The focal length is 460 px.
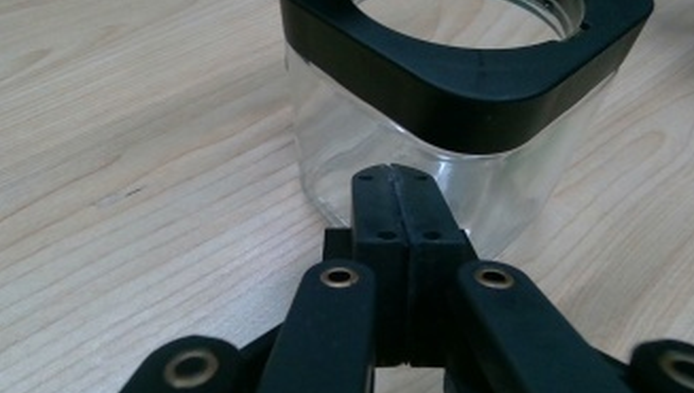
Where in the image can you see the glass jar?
(446, 83)

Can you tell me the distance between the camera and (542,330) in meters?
0.061

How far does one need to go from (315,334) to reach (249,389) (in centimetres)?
1.2

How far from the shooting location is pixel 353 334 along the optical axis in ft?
0.203

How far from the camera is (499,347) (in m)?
0.059

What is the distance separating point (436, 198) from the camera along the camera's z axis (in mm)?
101

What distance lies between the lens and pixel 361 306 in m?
0.067

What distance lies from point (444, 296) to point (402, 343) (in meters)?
0.012

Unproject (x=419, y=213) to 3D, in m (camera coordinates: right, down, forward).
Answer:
(0.014, 0.003, 0.093)

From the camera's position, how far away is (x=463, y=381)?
7.3cm

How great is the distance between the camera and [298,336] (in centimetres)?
6.2

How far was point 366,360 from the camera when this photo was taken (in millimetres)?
58

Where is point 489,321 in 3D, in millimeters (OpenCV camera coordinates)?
(19, 17, 63)

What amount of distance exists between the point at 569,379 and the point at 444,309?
32mm
